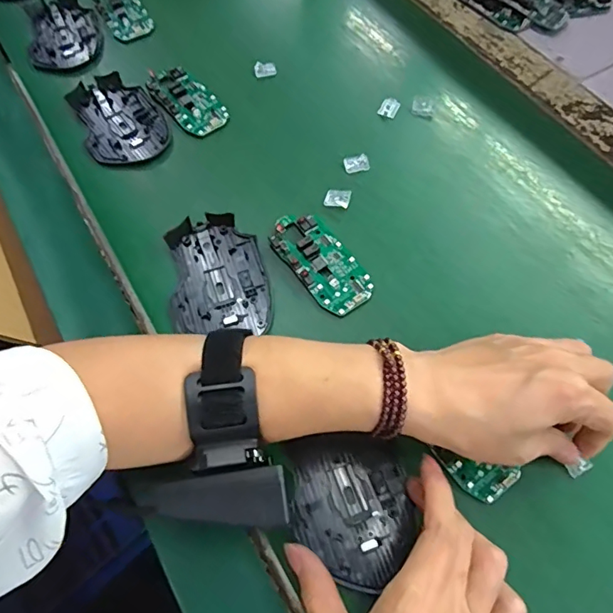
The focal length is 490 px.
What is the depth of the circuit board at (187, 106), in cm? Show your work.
Edge pixels: (151, 72), (209, 134)
True span ≈ 8.0 cm
Span in the image = √((209 - 151)² + (134 - 72)²) = 85 px
Depth = focal length × true span / span in the image = 490 × 8.0 / 85 = 46.1 cm
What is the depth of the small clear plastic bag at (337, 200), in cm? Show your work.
Edge pixels: (323, 199), (350, 199)
True span ≈ 2.2 cm
Span in the image = 350 - 323 = 27 px
Depth = focal length × true span / span in the image = 490 × 2.2 / 27 = 39.9 cm
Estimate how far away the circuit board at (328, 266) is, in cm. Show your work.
Edge pixels: (282, 216), (358, 307)
True span ≈ 9.2 cm
Span in the image = √((358 - 282)² + (307 - 216)²) = 119 px
Depth = focal length × true span / span in the image = 490 × 9.2 / 119 = 37.9 cm
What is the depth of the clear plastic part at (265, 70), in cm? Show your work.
Edge pixels: (253, 70), (276, 70)
True span ≈ 2.3 cm
Span in the image = 276 - 253 = 23 px
Depth = focal length × true span / span in the image = 490 × 2.3 / 23 = 49.0 cm
